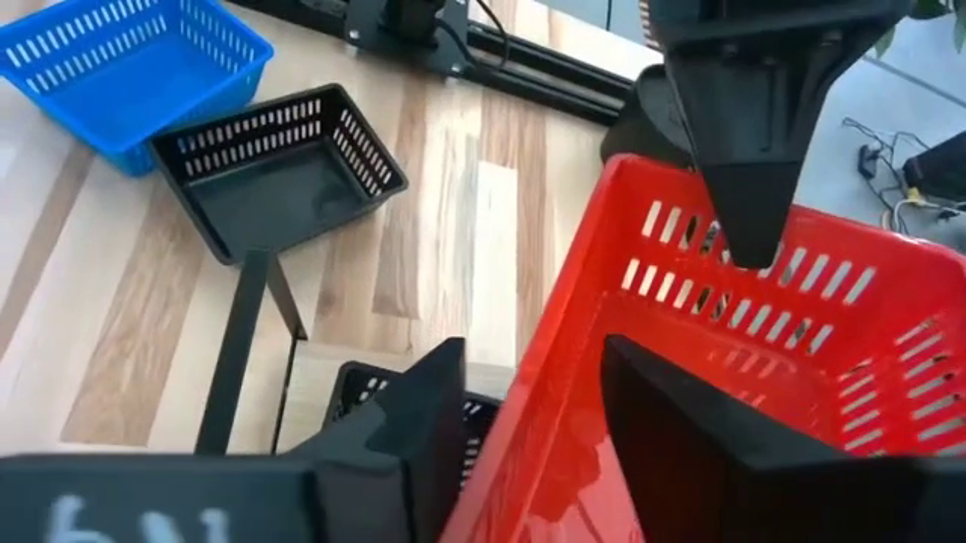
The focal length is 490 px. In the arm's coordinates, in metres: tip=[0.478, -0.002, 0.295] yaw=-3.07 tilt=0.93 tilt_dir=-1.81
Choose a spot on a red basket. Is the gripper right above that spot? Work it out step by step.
Red basket: at (826, 337)
Going straight down, the gripper lands at: (346, 484)
Offset right in the image ~ 0.128 m
Offset up in the image ~ 0.030 m
Image right, in the arm's axes = (cos(yaw), sin(yaw)) = (cos(-3.07), sin(-3.07)) = (-0.997, -0.072)
Image up, in the arm's axes = (-sin(yaw), cos(yaw)) = (0.072, -0.997)
Move = offset right * image right + offset up * image up = 0.128 * (-0.997, -0.072) + 0.030 * (0.072, -0.997) = (-0.125, -0.039) m
New position = tip + move = (0.478, -0.002) + (-0.125, -0.039) = (0.353, -0.041) m
Distance to move = sqrt((-0.125)**2 + (-0.039)**2) = 0.131 m
Lined up (within 0.02 m)? 0.131 >= 0.02, so no
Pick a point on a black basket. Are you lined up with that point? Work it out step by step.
Black basket: at (283, 168)
Going straight down, the gripper lands at: (346, 484)
Offset right in the image ~ -0.093 m
Offset up in the image ~ 0.247 m
Image right, in the arm's axes = (cos(yaw), sin(yaw)) = (cos(-3.07), sin(-3.07)) = (-0.997, -0.072)
Image up, in the arm's axes = (-sin(yaw), cos(yaw)) = (0.072, -0.997)
Move = offset right * image right + offset up * image up = -0.093 * (-0.997, -0.072) + 0.247 * (0.072, -0.997) = (0.111, -0.240) m
New position = tip + move = (0.478, -0.002) + (0.111, -0.240) = (0.589, -0.242) m
Distance to move = sqrt(0.111**2 + (-0.240)**2) = 0.264 m
Lined up (within 0.02 m)? 0.264 >= 0.02, so no
